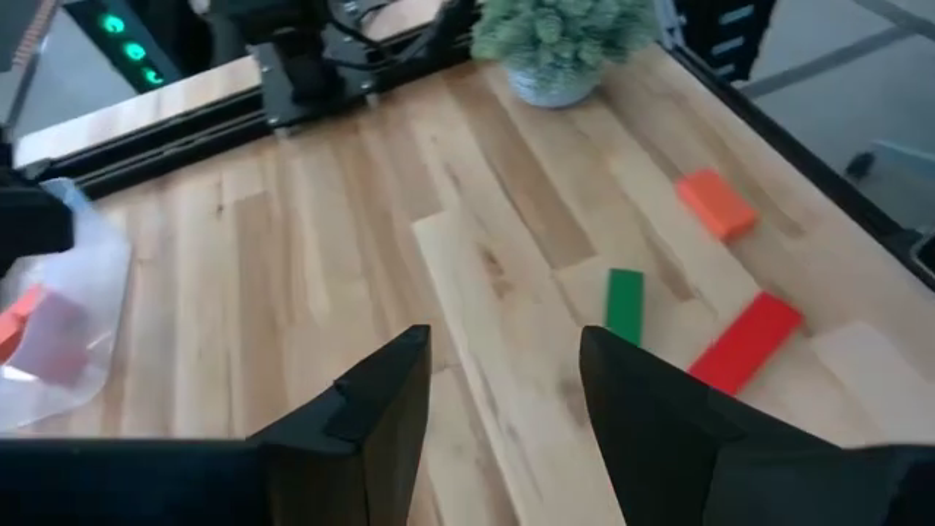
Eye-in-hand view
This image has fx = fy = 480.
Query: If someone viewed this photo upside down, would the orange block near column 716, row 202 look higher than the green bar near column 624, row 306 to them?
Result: no
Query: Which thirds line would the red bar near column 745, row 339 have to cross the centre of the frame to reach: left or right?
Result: left
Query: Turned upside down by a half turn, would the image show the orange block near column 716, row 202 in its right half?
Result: no
